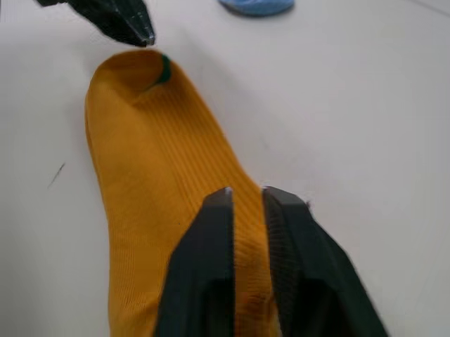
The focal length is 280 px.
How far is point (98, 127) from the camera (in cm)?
16.9
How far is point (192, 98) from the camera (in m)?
0.188
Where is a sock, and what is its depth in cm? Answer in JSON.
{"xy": [162, 152], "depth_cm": 15.9}
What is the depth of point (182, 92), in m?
0.192
